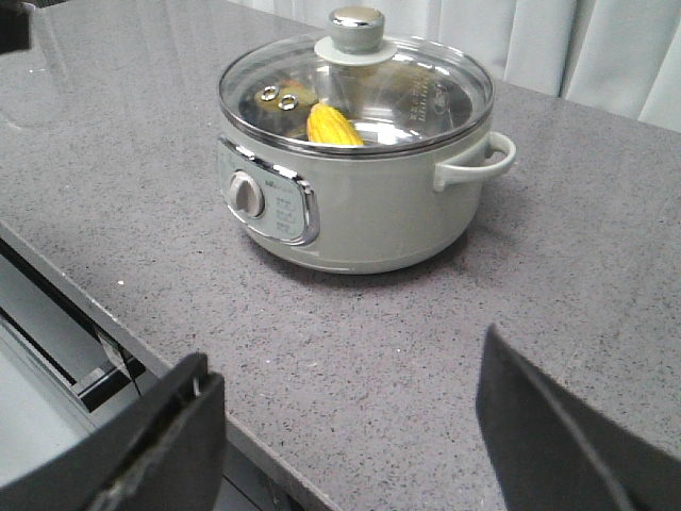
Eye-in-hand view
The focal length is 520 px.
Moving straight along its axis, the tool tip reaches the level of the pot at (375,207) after 28.5 cm.
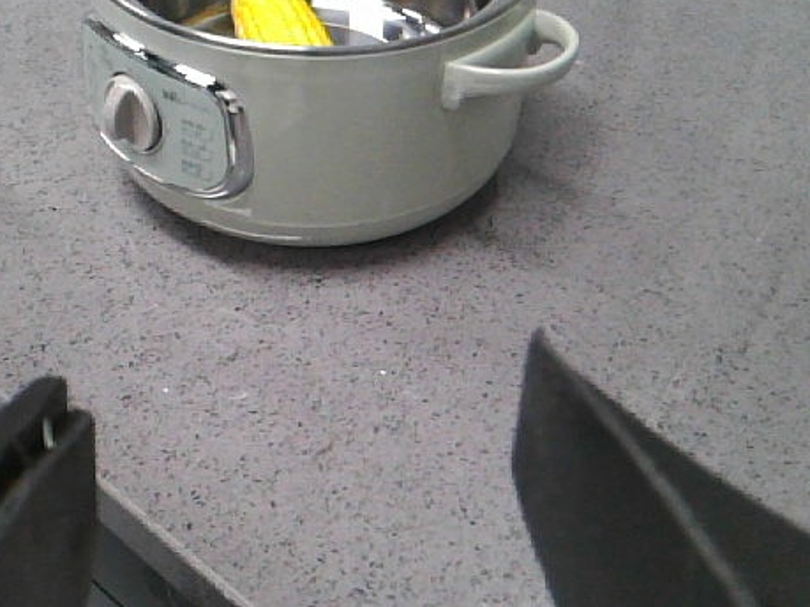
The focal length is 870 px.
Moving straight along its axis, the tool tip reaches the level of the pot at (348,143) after 28.8 cm.
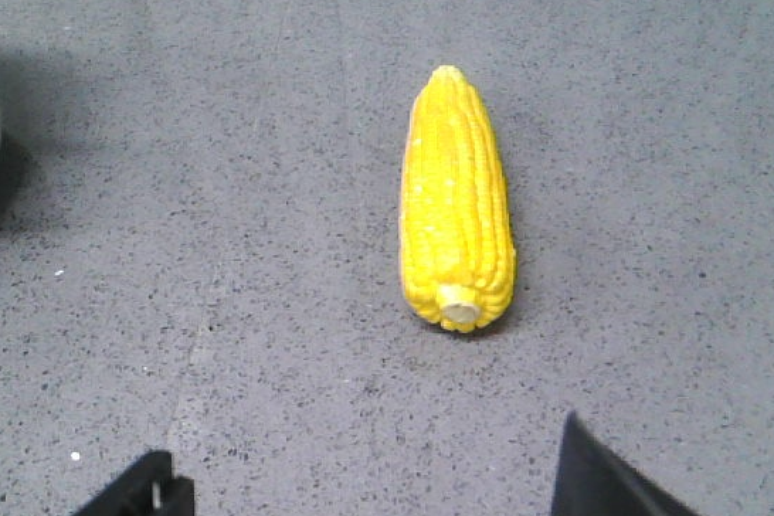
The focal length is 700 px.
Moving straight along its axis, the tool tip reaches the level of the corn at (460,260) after 18.1 cm.
